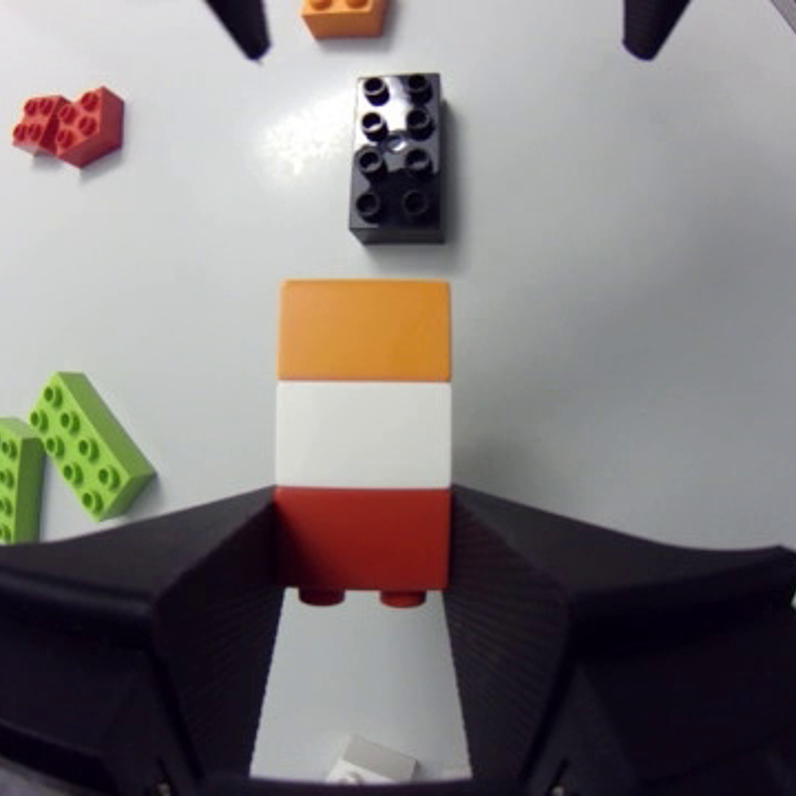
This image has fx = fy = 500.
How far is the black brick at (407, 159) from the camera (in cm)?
16.9
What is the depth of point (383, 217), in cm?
16.3
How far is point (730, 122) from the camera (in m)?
0.148
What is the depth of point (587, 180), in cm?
16.4
